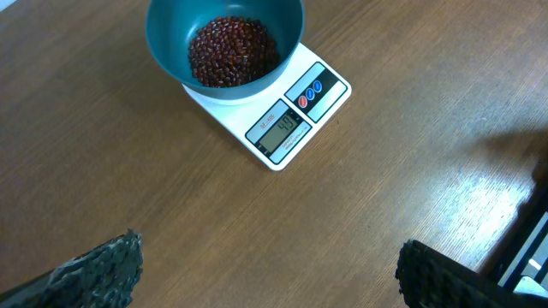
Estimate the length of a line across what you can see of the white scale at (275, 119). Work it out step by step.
Real size ≈ 15.2 cm
Edges: (230, 131), (306, 47)
Size in pixels = √((306 − 230)² + (131 − 47)²) = 113 px
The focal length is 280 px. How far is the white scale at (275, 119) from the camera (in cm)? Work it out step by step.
Distance = focal length × real size / size in pixels = 280 × 15.2 / 113 = 37.7 cm
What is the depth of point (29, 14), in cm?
42.3
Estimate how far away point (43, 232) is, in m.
0.339
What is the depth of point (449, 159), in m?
0.355
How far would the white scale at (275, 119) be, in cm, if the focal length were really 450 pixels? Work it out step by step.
Distance = focal length × real size / size in pixels = 450 × 15.2 / 113 = 60.5 cm
